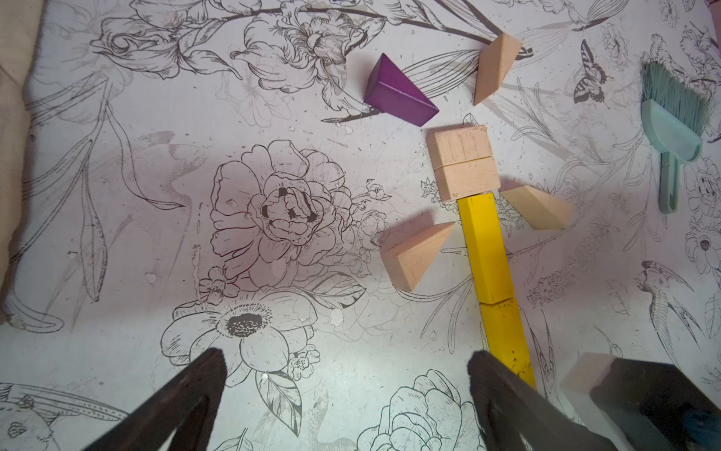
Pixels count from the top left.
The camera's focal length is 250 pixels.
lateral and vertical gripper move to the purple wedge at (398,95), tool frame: right: 4 centimeters, then up: 8 centimeters
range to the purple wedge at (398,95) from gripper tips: 18 centimeters
